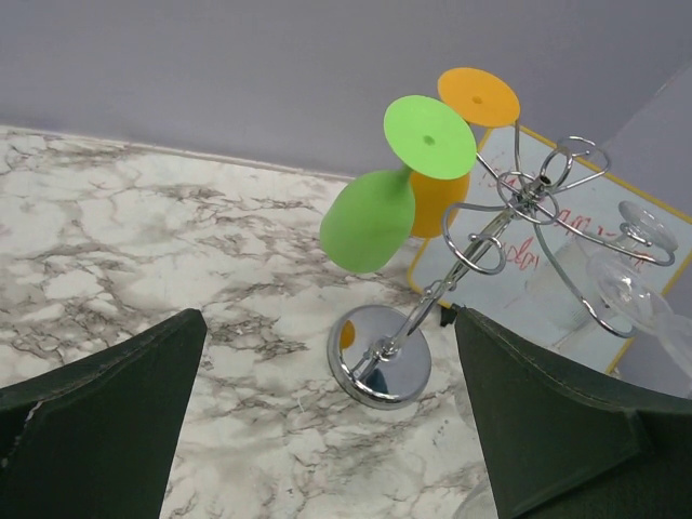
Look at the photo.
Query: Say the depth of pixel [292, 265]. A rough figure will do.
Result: 25 inches
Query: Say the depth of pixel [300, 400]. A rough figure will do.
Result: 20 inches
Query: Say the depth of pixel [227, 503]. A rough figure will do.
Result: 17 inches
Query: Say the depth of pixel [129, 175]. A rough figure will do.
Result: 24 inches
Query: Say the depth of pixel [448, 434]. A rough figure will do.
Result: 22 inches
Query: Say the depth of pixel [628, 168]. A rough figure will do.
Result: 31 inches
